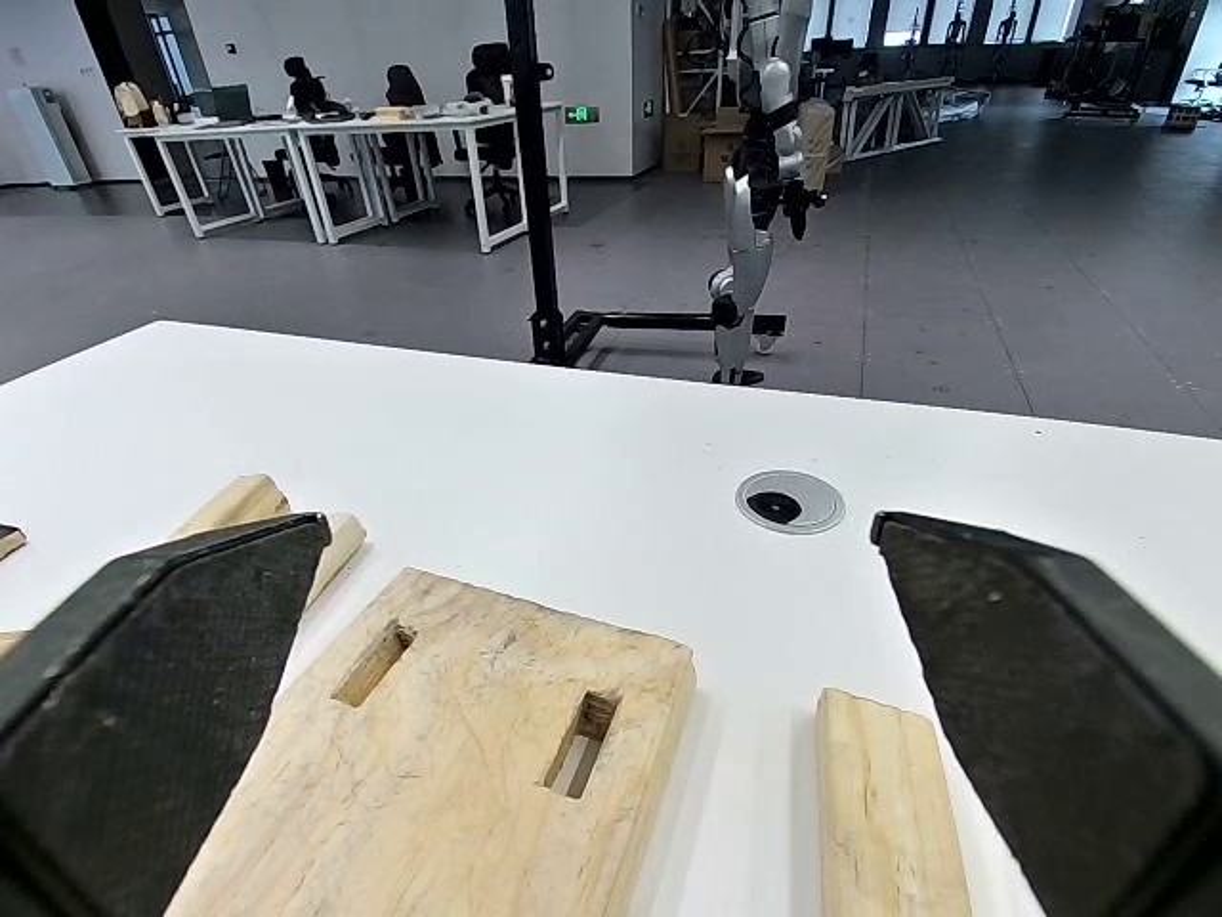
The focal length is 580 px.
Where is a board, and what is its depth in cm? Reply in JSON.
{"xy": [892, 860], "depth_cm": 16.4}
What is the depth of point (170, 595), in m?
0.064
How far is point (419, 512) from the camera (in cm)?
34.3
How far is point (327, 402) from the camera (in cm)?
46.0
